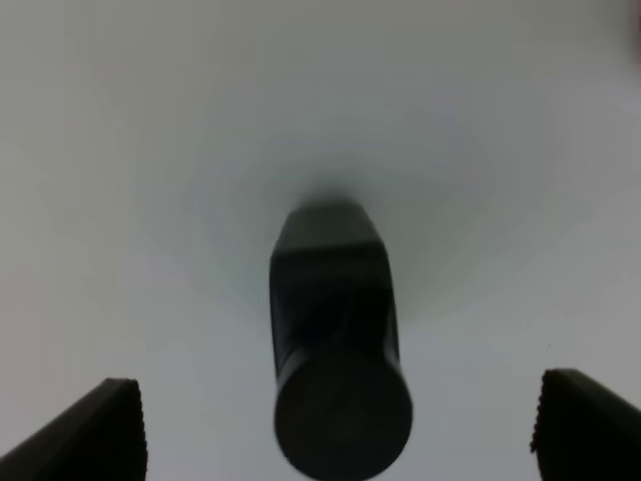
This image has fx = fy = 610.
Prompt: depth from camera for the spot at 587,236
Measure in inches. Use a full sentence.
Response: The spot at 587,236 is at a depth of 10.5 in.

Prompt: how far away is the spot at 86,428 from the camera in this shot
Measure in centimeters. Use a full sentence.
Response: Looking through the camera, the spot at 86,428 is about 9.7 cm away.

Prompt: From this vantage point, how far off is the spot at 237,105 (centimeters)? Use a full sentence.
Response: The spot at 237,105 has a depth from the camera of 25.5 cm.

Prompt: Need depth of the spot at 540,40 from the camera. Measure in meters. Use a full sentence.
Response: The spot at 540,40 sits 0.253 m from the camera.

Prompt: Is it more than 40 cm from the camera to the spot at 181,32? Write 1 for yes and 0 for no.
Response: 0

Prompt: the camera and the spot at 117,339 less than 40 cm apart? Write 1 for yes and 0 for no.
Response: 1

